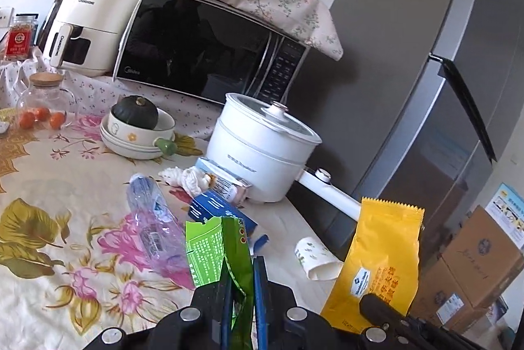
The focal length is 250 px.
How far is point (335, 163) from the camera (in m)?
0.69
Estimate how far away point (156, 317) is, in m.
0.25
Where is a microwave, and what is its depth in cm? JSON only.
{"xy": [208, 46], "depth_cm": 53.2}
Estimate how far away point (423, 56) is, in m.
0.42
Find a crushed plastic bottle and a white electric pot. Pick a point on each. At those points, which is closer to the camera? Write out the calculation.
Crushed plastic bottle: pixel (154, 219), depth ≈ 31.5 cm
White electric pot: pixel (265, 153), depth ≈ 47.9 cm
Compare the depths: 31.5 < 47.9
Answer: crushed plastic bottle
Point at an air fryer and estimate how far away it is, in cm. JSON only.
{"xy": [84, 26], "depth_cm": 44.5}
